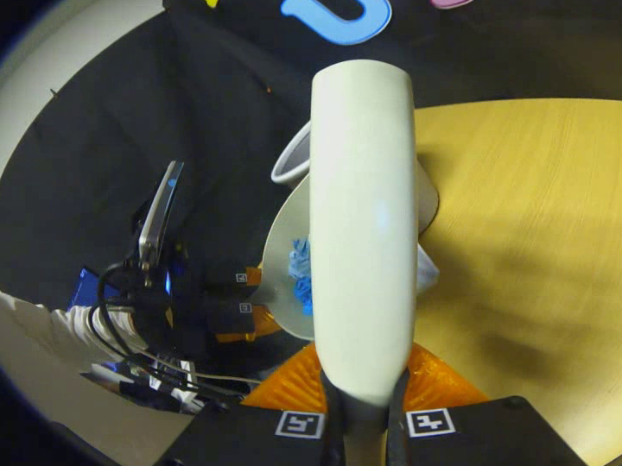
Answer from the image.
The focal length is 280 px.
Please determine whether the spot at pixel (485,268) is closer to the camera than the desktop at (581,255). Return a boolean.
False

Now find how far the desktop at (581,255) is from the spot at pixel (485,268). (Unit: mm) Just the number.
135

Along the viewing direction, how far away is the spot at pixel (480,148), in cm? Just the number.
41.5

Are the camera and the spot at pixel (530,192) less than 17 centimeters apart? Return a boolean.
False

